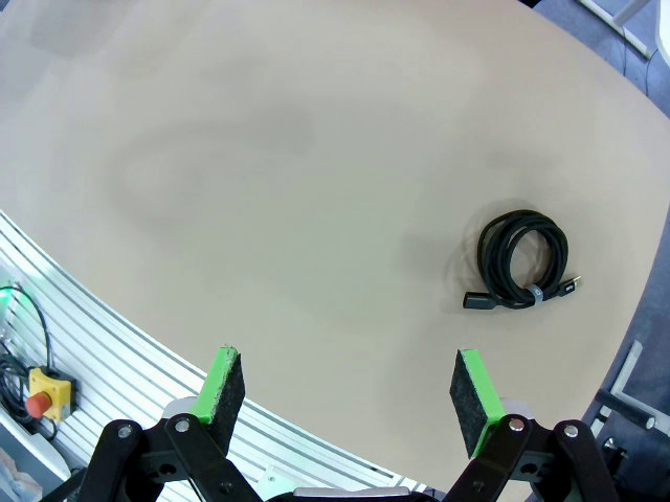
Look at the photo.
- How far off is pixel (388, 457) from whoever took this picture? In cm, please. A rough figure will do. Don't use digits.
- thirty-eight centimetres
- the depth at pixel (521, 56)? In cm, please. A rough figure will do. Don't use digits.
- thirty-eight centimetres
- How far from pixel (273, 58) is pixel (253, 241)? In cm, please. A rough figure will do. Don't use digits.
- twenty-one centimetres
- Report the depth value at pixel (273, 58). In cm, please. A rough figure will do. Don't use digits.
- thirty-nine centimetres
- Measure how far pixel (155, 78) and pixel (388, 457) are from each other. In cm, please. A rough figure will do. Don't use digits.
- fifty-three centimetres
